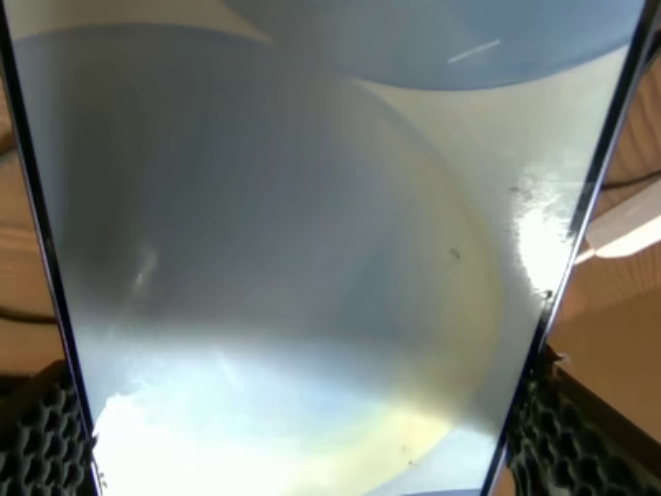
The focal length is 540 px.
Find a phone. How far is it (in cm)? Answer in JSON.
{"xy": [320, 81], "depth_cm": 6.3}
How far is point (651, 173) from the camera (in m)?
0.366
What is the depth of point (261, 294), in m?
0.077
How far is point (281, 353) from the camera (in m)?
0.082
